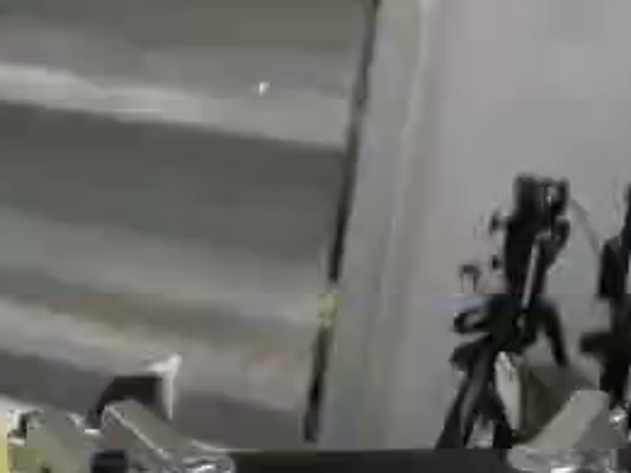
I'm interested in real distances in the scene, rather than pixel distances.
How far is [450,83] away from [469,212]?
8.69 inches

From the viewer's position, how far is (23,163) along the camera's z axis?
1.579 m

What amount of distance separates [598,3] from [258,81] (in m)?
0.602

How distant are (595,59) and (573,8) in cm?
9.1

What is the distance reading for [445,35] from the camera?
52.63 inches

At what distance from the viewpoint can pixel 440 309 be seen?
139.6cm

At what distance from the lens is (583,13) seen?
1.302 meters

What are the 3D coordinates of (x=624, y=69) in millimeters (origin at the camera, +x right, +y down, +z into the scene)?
(506, -274, 1296)

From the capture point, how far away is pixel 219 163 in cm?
149.5

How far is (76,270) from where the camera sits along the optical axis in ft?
4.628

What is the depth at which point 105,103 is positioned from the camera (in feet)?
4.761

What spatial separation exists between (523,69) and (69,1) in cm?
86.4

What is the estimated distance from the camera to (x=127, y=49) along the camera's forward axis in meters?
1.515

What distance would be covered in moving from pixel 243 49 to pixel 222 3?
0.100 m

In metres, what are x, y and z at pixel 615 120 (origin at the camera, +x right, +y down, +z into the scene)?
(0.492, -0.191, 1.305)

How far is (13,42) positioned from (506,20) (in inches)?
36.47

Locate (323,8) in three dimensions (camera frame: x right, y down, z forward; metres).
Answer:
(0.016, -0.414, 1.449)

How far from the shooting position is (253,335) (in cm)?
115.4
